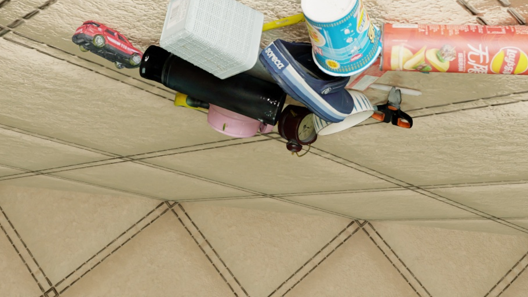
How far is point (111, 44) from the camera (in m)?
0.846
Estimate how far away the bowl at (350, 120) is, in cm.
100.1
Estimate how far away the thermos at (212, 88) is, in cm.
90.0
